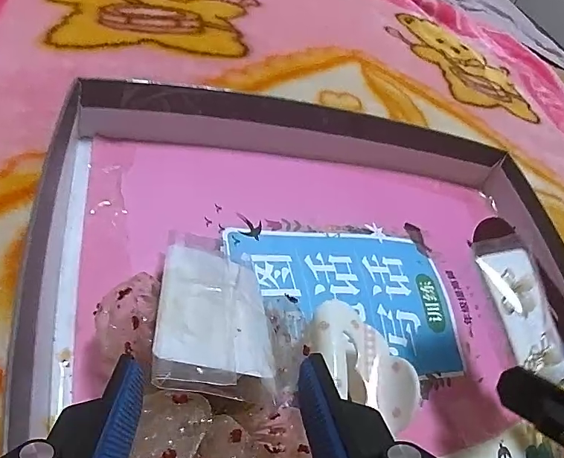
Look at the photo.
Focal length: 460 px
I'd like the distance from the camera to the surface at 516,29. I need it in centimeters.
78.0
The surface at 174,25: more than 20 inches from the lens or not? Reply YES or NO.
NO.
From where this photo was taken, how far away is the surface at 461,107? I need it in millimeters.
427
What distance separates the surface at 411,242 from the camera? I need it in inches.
10.4
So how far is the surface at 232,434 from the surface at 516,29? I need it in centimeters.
94.4
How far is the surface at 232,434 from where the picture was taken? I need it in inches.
5.1
